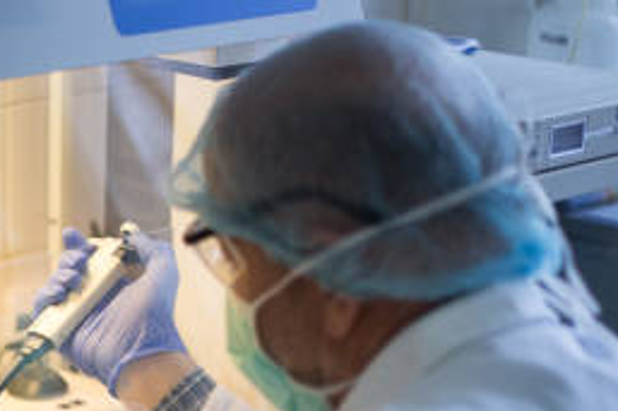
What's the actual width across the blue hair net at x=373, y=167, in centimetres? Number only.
23.9
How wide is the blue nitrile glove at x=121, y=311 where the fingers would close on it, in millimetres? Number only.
120
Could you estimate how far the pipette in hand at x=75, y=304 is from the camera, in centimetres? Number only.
218.4
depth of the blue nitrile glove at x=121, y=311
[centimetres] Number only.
218.9
